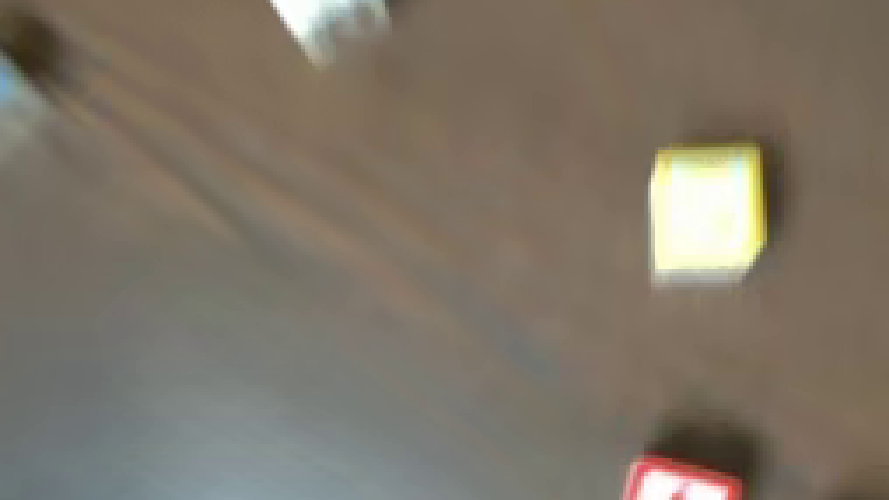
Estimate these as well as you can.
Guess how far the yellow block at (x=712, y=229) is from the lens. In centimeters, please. roughly 33.2 cm
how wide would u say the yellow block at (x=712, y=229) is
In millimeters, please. roughly 33 mm
